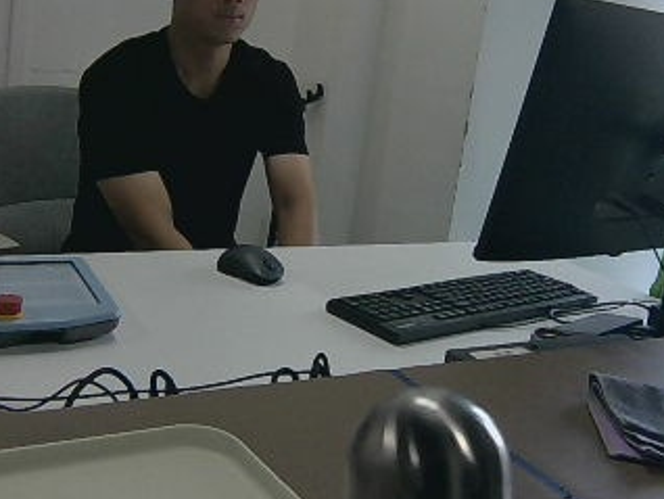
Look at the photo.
Between point 385,49 and point 197,495, the one that lies farther from the camera is point 385,49.
Between point 650,460 and point 195,74, the one that lies farther from the camera is point 195,74.
Between point 475,310 and point 266,94, the one that lies farther from the camera is point 266,94.
